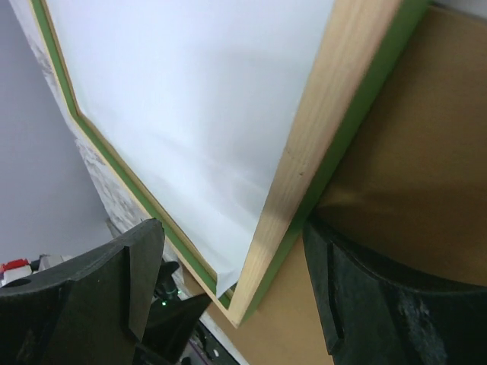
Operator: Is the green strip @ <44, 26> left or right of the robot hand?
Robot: left
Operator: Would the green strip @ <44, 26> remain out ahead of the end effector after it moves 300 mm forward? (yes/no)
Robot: no
